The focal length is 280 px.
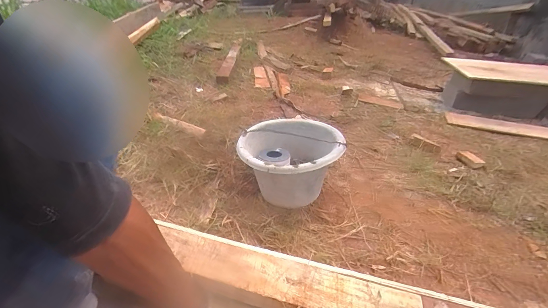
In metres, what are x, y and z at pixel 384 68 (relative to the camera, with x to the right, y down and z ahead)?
(0.619, -0.483, 1.581)

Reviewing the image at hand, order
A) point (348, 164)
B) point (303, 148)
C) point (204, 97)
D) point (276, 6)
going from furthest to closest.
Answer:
point (276, 6) > point (204, 97) > point (348, 164) > point (303, 148)

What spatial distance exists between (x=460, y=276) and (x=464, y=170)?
43.7cm

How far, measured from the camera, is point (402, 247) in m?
0.59

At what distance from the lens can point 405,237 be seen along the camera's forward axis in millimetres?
618

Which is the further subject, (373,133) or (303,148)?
(373,133)

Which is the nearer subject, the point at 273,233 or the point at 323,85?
the point at 273,233

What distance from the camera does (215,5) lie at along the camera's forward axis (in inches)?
98.18

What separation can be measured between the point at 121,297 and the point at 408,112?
1183 mm

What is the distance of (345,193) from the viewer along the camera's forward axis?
2.397 ft

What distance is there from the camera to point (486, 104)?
1.22m

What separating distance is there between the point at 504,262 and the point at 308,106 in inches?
30.08

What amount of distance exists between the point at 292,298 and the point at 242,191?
0.40 meters

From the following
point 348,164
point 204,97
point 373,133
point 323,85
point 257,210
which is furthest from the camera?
point 323,85

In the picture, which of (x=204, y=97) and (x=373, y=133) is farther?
(x=204, y=97)

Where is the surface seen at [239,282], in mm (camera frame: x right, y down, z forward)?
(-47, 174, 382)

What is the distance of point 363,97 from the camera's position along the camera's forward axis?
1267mm

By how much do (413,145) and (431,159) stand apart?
0.08 meters

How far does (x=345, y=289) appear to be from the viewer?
1.240 feet

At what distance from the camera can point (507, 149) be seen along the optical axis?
0.99 m

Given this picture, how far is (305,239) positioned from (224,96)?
29.93 inches

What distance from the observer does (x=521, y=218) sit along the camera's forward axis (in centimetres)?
70.8

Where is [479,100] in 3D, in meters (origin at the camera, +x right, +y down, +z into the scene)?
(0.883, -0.231, 1.210)
